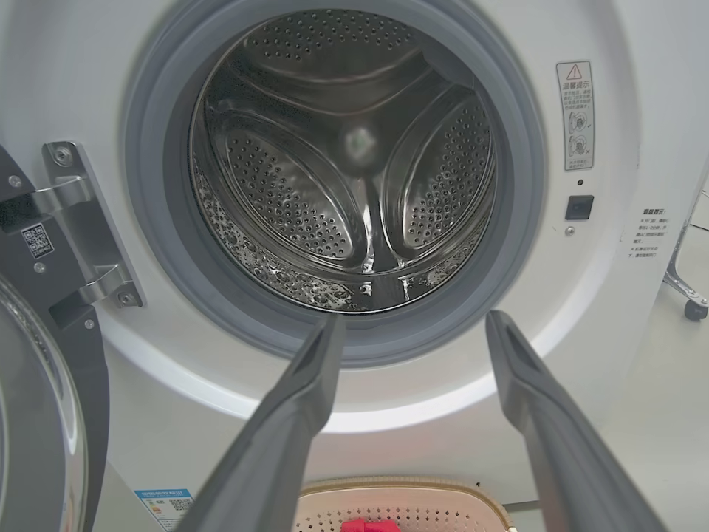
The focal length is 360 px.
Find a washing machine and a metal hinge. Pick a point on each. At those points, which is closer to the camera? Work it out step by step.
Washing machine: at (433, 104), depth ≈ 50.3 cm
Metal hinge: at (85, 219), depth ≈ 24.2 cm
Comparison: 24.2 < 50.3
Answer: metal hinge
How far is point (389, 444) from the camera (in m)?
0.365
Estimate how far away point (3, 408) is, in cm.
16.9
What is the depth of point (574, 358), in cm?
33.5
